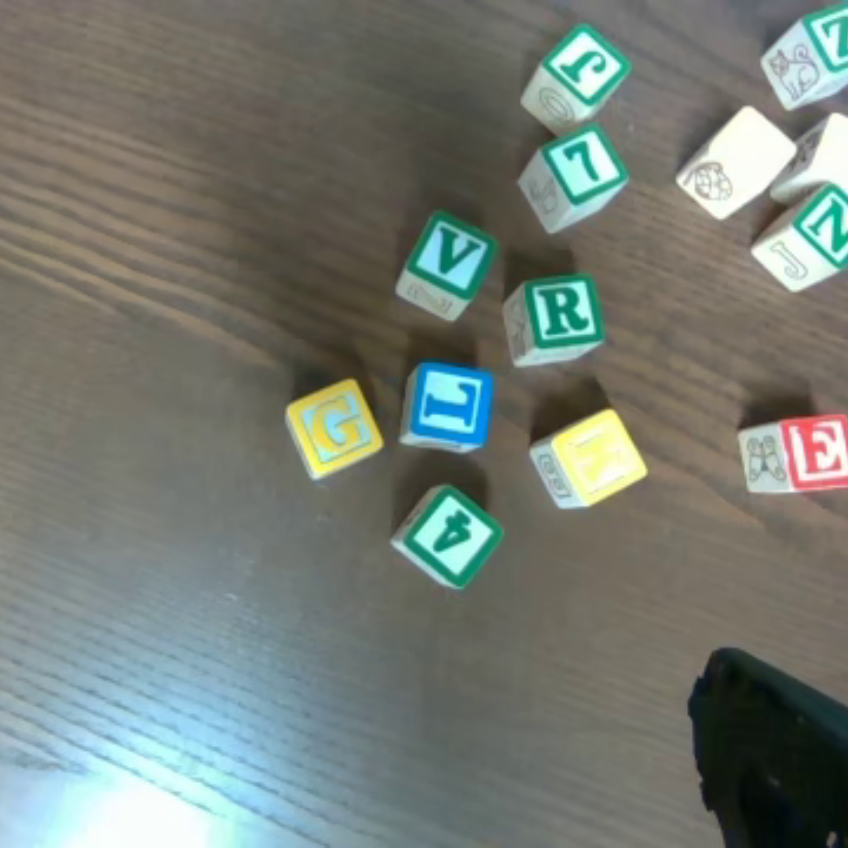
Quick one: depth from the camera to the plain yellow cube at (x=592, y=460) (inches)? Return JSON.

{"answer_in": 12.0}

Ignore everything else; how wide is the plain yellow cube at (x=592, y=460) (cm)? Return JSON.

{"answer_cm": 3.9}

